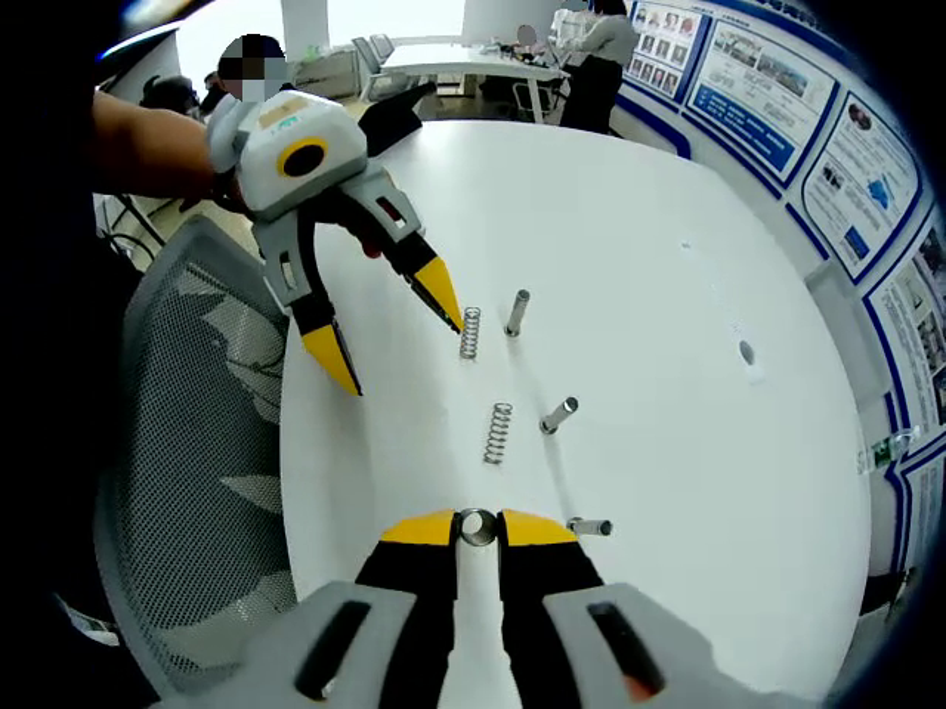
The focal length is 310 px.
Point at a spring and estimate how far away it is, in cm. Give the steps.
Pixel: (497, 436)
Endpoints: (492, 464), (504, 403)
Apparent size = sqrt((504 - 492)**2 + (464 - 403)**2) = 62 px
Physical size ~ 5.4 cm
Distance = focal length * physical size / apparent size = 310 * 5.4 / 62 = 27.0 cm
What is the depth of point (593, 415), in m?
0.28
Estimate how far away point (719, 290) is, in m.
0.39
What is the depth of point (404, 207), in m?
0.17
